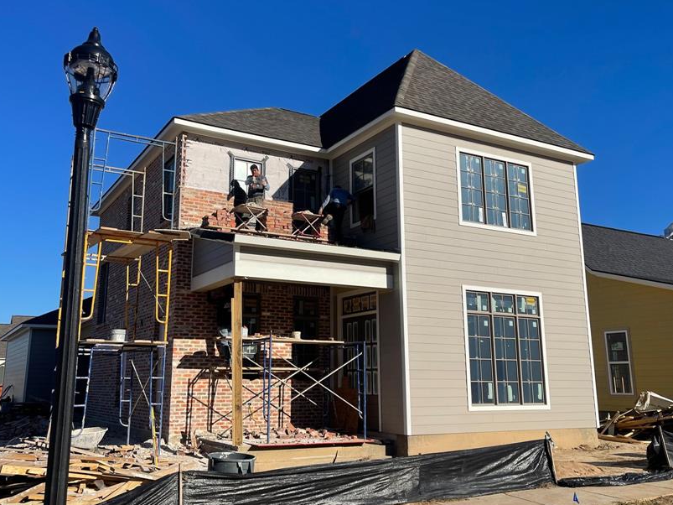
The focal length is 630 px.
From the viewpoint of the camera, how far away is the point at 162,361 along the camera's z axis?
41.5 ft

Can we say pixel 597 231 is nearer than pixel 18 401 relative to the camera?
Yes

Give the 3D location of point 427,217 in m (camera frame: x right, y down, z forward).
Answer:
(1.84, -0.71, 12.87)

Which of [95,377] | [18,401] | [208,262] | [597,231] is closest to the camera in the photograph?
[208,262]

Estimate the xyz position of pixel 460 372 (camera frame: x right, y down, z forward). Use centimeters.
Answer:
(240, 233, 1249)

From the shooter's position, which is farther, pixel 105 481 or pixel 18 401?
pixel 18 401

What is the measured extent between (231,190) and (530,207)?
22.1 feet

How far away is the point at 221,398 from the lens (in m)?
12.6

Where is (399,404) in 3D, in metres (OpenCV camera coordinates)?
(1.15, 2.81, 11.83)

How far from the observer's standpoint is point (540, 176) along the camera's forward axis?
14789 millimetres

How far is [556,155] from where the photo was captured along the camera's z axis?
15.1m

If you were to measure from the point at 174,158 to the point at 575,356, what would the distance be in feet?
32.3

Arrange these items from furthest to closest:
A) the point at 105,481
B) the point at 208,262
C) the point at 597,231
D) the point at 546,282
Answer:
the point at 597,231, the point at 546,282, the point at 208,262, the point at 105,481

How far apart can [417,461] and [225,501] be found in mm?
2873

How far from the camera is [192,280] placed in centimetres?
1267

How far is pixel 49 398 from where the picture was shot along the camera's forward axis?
83.4 ft

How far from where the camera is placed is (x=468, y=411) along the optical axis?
12.5 metres

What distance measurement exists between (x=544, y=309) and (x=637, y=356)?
5.52 m

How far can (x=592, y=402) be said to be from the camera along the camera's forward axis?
1433 centimetres

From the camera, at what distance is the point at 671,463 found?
37.9 feet

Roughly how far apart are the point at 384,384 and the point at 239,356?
315cm

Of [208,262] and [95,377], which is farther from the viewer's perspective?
[95,377]

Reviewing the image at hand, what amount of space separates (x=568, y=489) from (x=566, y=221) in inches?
270
